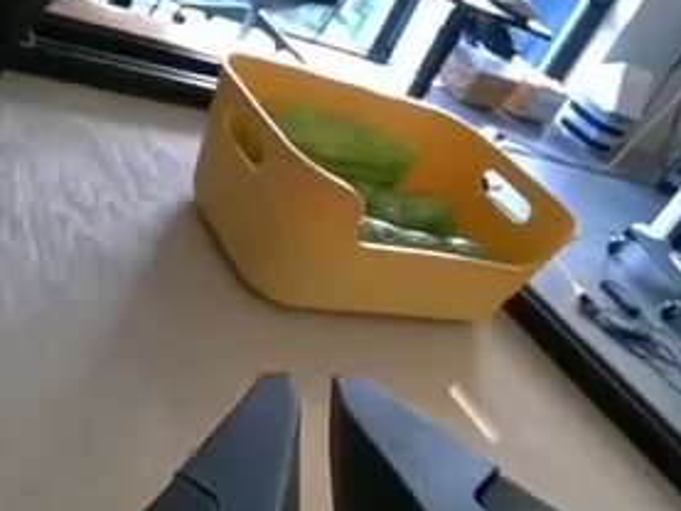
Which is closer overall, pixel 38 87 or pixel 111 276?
pixel 111 276

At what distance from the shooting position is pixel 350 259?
38.6 centimetres

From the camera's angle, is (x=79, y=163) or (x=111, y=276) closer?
(x=111, y=276)

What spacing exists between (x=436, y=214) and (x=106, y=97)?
0.23m

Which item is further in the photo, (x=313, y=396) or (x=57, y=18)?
(x=57, y=18)

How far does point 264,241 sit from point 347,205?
5.1 centimetres

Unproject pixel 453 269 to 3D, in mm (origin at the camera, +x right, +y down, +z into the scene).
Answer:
(58, 7, 431)

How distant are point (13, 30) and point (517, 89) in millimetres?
5291

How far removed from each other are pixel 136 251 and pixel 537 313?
264 millimetres

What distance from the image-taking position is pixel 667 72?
567.0cm

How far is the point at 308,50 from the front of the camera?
415.6 cm

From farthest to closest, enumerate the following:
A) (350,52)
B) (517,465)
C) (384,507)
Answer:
(350,52) > (517,465) > (384,507)

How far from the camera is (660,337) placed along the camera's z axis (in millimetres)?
3361

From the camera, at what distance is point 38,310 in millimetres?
312

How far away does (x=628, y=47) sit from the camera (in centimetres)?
552.4

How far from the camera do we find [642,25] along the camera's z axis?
5.47 metres

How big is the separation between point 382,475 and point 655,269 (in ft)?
13.98

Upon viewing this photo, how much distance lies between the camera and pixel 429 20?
4.64 m

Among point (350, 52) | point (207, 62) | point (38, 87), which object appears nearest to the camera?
point (38, 87)

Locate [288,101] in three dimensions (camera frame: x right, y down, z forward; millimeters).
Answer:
(-32, -92, 478)

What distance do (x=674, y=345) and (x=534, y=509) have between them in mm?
3551

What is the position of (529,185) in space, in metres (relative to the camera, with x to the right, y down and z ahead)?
(0.115, -0.043, 0.511)

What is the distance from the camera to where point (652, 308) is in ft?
11.84
